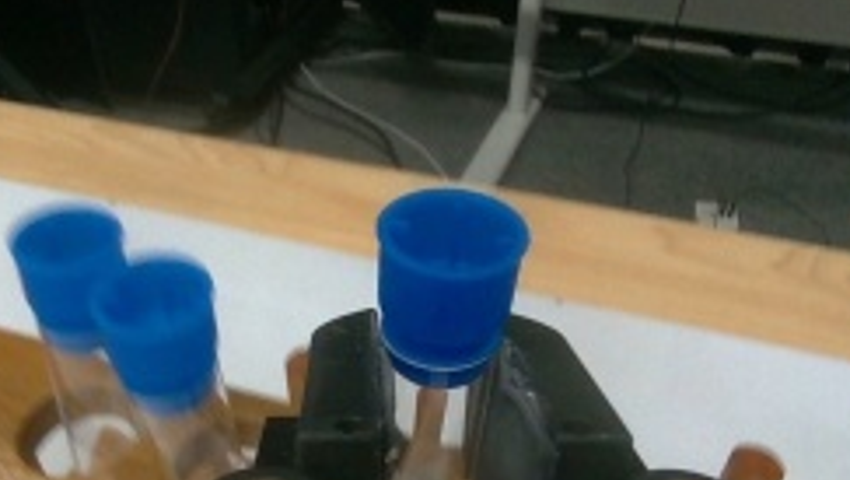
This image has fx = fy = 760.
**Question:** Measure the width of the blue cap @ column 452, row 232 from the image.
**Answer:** 1.3 cm.

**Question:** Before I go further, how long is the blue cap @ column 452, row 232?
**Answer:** 2.0 cm.

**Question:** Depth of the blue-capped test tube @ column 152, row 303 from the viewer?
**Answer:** 10.3 cm.

